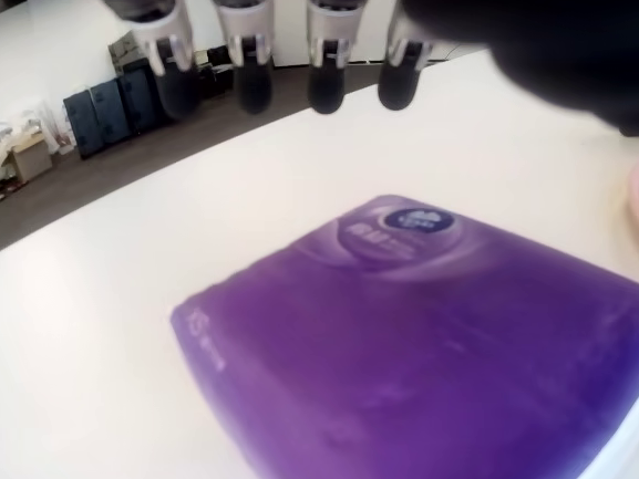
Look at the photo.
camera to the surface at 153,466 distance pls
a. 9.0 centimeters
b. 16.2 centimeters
b
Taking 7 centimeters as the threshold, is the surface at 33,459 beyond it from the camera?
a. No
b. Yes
b
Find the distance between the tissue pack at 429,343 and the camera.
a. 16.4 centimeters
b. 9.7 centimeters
b
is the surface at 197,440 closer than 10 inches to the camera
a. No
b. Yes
b
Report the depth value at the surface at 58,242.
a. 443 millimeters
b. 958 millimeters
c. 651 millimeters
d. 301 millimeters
a
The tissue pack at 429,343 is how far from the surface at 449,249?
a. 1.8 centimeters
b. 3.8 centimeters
b
